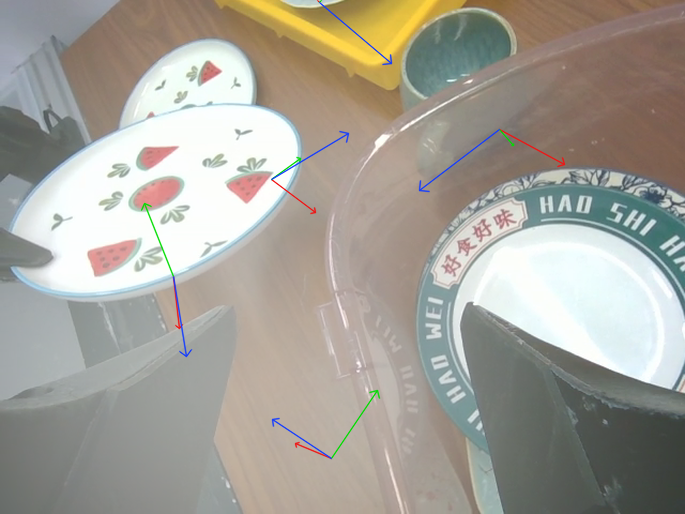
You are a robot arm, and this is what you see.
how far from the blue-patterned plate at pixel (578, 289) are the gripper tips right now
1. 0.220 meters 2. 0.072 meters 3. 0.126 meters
1.
